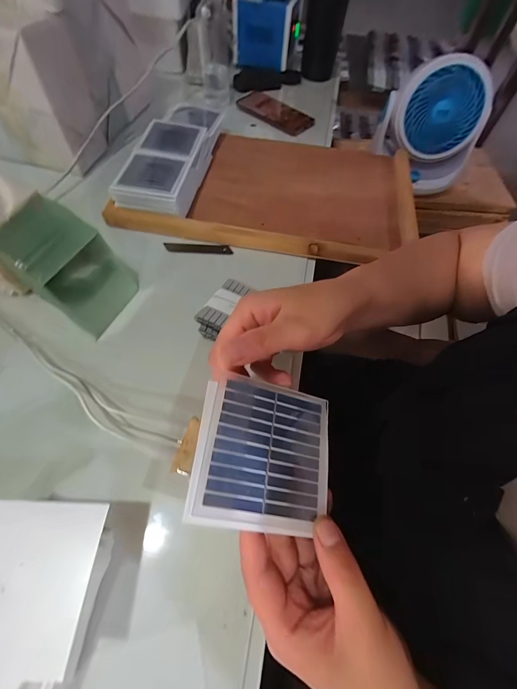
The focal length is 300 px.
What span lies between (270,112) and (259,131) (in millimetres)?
58

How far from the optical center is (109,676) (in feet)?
0.769

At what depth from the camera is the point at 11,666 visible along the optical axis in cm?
18.4

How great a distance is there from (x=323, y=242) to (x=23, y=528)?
17.83 inches

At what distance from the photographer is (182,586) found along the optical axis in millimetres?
269

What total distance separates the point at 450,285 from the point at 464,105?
1.983 feet

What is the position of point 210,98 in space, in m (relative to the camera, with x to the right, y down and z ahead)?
(-0.105, -0.536, 0.665)

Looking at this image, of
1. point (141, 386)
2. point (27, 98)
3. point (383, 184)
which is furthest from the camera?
point (383, 184)

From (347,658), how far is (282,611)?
3.9 centimetres

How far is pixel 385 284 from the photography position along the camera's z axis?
288 millimetres

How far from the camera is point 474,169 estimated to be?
95.4 cm

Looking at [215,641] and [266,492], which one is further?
[215,641]

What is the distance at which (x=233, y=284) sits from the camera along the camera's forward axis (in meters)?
0.402

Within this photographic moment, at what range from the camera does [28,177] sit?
547 mm

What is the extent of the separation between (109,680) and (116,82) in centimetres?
79.9

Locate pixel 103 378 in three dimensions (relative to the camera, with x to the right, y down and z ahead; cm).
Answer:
(-17.8, 4.0, 35.0)

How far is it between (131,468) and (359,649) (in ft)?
0.774

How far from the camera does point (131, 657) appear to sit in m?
0.240

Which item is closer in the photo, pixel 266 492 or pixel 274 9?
pixel 266 492

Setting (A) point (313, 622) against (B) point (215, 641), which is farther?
(B) point (215, 641)

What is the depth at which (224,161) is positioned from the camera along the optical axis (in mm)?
542

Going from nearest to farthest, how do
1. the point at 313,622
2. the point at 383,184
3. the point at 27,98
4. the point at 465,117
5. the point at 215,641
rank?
the point at 313,622, the point at 215,641, the point at 27,98, the point at 383,184, the point at 465,117

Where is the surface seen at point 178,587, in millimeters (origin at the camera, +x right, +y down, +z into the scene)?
(-70, 214, 268)
